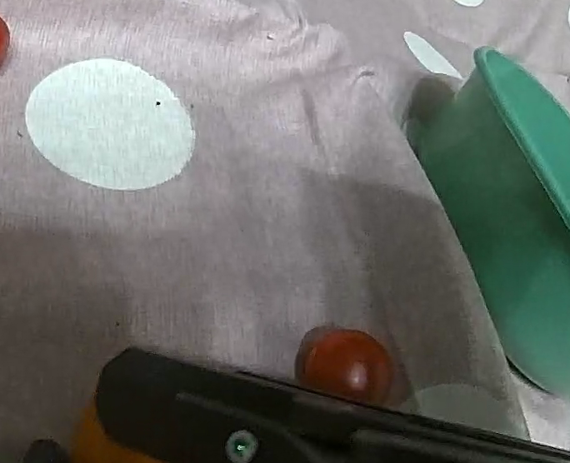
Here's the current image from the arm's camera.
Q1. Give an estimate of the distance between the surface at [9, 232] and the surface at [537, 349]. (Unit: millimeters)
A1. About 217 millimeters.

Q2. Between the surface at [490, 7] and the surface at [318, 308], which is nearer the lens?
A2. The surface at [318, 308].

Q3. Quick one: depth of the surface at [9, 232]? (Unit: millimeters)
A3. About 135 millimeters.

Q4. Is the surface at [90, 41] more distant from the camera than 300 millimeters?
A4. No.

